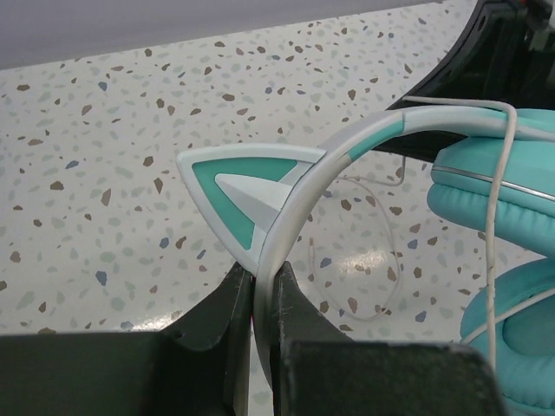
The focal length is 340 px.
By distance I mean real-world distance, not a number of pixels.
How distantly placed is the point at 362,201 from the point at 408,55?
1.126 feet

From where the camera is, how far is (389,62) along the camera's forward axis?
64.4 centimetres

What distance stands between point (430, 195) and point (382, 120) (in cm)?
6.2

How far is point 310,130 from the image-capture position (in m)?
0.56

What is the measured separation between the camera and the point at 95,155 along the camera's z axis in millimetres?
508

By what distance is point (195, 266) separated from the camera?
17.89 inches

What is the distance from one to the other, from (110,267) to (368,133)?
0.43 metres

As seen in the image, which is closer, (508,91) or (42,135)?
(508,91)

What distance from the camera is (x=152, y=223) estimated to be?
473mm

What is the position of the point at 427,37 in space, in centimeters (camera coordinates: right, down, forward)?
(29.4, -35.4, 68.4)

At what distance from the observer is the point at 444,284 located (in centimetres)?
47.5

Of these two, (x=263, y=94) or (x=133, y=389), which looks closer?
(x=133, y=389)

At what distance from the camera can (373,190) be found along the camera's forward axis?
20.77 inches

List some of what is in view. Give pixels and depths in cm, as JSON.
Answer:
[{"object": "table", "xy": [368, 277], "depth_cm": 47.0}, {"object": "earcups", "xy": [524, 222], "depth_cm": 11.4}, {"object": "pale headband", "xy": [298, 204], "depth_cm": 11.7}]

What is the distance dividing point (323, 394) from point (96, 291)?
0.47 m

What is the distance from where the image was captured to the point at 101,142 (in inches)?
20.40

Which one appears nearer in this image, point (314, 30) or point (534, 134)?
point (534, 134)

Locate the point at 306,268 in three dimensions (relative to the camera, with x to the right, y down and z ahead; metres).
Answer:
(0.032, 0.079, 0.467)
